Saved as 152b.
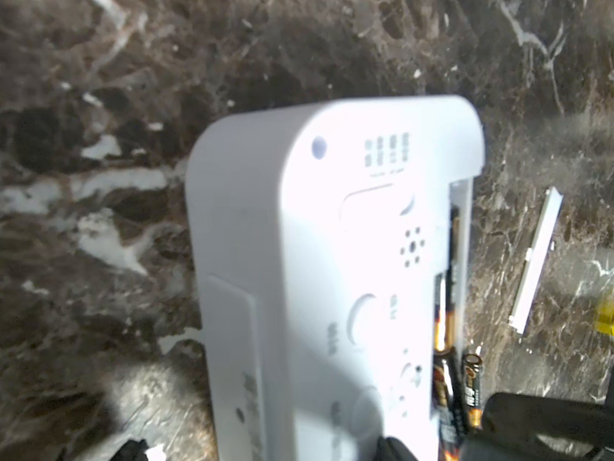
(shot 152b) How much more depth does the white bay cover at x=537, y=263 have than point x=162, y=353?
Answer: 187 mm.
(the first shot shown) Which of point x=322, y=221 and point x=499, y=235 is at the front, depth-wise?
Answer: Point x=322, y=221.
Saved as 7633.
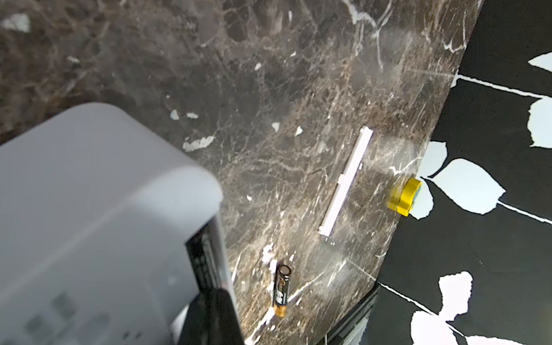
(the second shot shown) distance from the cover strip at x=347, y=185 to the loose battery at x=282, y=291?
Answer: 106 mm.
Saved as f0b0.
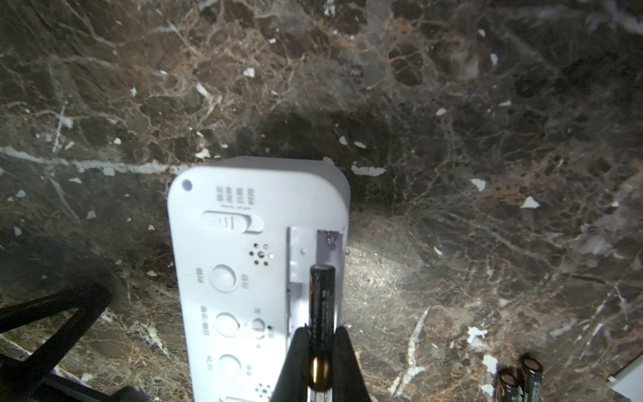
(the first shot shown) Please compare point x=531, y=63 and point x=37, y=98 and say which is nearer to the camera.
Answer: Point x=37, y=98.
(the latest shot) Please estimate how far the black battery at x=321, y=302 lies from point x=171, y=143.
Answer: 124 mm.
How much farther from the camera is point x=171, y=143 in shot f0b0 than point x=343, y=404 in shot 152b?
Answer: 51 mm.
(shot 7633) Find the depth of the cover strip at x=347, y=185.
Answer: 313 mm.
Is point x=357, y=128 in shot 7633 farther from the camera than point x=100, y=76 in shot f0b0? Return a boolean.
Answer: True
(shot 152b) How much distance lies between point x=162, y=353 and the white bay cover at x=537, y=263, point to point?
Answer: 277 mm.
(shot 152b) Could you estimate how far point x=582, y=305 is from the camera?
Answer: 391 mm.
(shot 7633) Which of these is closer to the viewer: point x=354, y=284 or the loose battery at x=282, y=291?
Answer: The loose battery at x=282, y=291.
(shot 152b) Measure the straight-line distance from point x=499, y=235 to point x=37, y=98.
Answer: 246 mm.
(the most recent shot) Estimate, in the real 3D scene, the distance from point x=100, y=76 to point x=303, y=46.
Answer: 120 mm.
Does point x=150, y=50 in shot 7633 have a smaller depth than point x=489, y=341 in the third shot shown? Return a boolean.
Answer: True
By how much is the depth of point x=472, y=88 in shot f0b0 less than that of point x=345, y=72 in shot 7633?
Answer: 120 mm.
